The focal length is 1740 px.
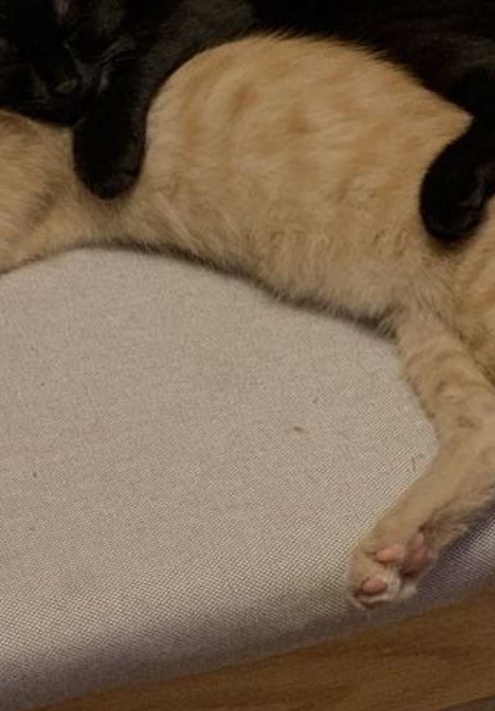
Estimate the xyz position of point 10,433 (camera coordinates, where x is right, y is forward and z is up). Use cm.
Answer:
(-12, 87, -4)

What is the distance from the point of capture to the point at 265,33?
3.72 feet

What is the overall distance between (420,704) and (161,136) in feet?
1.28

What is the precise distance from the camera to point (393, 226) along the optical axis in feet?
3.28

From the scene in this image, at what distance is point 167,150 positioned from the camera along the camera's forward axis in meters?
1.09

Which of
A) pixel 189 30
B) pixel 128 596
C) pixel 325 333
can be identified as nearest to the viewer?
pixel 128 596

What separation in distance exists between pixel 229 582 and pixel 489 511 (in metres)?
0.14

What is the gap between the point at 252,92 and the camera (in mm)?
1075

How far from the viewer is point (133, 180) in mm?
1051

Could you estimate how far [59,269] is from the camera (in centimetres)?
98

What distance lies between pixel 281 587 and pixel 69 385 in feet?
0.53

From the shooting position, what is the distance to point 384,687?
0.90 meters

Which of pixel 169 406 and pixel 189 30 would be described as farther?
pixel 189 30

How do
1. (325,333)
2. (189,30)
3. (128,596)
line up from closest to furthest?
1. (128,596)
2. (325,333)
3. (189,30)

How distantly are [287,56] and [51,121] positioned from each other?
0.17 m

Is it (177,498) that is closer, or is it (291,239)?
(177,498)

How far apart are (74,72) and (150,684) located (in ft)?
1.56

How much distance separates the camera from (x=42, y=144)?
44.9 inches

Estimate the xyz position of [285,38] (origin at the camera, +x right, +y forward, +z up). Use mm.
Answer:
(25, 1118, 205)

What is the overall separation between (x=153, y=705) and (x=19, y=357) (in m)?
0.19

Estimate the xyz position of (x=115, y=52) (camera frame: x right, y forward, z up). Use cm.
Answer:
(-9, 117, 21)

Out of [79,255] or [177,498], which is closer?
[177,498]

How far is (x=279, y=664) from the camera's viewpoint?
873mm
